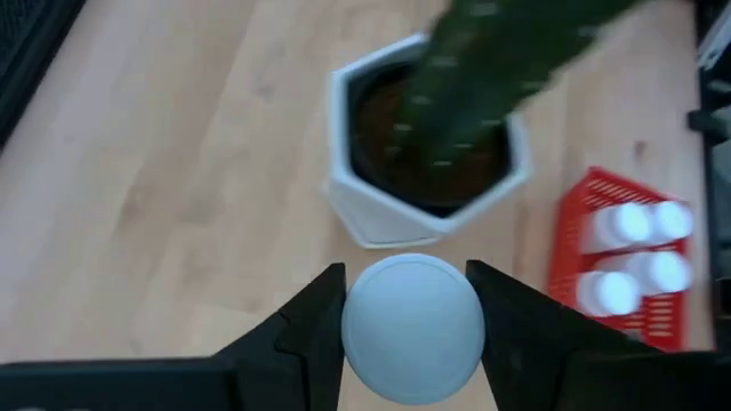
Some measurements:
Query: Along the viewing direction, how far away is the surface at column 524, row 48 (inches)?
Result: 5.5in
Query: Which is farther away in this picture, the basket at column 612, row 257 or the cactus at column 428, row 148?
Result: the basket
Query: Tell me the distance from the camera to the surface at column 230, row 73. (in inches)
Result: 15.0in
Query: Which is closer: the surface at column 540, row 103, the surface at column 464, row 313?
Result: the surface at column 464, row 313
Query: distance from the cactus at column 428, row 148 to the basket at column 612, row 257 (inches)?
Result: 10.6in
